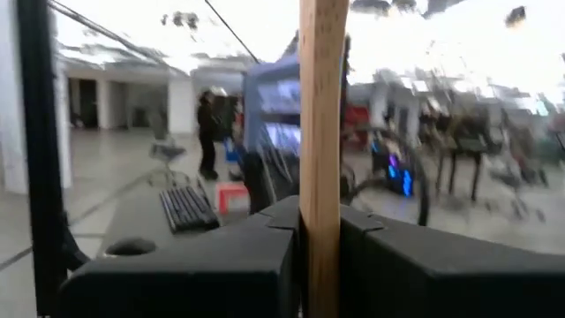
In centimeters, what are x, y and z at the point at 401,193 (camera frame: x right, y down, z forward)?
(208.4, 57.6, 502.9)

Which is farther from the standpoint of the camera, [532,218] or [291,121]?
[532,218]

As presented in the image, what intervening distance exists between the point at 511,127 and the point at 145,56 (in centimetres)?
598.0

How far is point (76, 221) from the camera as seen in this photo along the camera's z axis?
3.05m

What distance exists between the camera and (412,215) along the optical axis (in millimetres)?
4045

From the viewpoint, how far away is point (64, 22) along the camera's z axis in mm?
4171

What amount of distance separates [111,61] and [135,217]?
4582 mm

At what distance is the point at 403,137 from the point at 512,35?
2104 mm

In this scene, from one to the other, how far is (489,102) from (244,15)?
4.05 metres

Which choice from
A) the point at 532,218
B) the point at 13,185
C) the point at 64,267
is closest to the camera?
the point at 64,267

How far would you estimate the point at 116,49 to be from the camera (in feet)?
14.89

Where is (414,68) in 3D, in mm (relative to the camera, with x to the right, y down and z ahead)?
(2090, -1455, 4523)

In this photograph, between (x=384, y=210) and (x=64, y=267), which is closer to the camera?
(x=64, y=267)

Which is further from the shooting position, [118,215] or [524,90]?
[524,90]

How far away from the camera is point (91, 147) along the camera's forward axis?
16.618 ft

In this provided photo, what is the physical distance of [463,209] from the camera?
14.414 ft

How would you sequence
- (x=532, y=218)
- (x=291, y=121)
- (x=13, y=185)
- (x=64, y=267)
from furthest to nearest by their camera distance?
(x=532, y=218) → (x=13, y=185) → (x=291, y=121) → (x=64, y=267)

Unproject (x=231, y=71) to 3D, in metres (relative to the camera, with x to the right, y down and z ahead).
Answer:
(-0.840, -1.467, 4.715)

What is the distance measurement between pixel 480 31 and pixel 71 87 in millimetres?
6506

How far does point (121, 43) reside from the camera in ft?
14.96

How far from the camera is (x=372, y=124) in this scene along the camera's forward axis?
15.728 ft

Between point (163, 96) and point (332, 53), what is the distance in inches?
207.47

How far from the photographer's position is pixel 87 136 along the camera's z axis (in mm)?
4982
